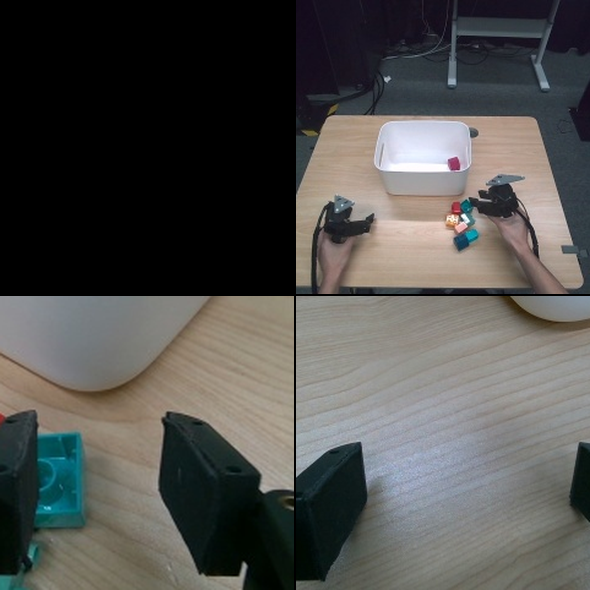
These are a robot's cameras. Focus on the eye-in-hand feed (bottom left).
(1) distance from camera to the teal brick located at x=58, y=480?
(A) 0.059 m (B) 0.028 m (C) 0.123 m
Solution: (C) 0.123 m
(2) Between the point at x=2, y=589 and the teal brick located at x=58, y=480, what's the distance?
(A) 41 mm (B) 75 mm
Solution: (A) 41 mm
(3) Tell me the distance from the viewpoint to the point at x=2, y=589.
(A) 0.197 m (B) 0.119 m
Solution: (B) 0.119 m
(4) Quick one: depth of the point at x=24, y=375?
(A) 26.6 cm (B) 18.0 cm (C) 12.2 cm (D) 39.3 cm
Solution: (B) 18.0 cm
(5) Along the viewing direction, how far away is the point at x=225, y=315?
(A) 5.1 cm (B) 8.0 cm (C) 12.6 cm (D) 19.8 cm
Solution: (D) 19.8 cm
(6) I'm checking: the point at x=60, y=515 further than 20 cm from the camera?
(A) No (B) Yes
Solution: (A) No
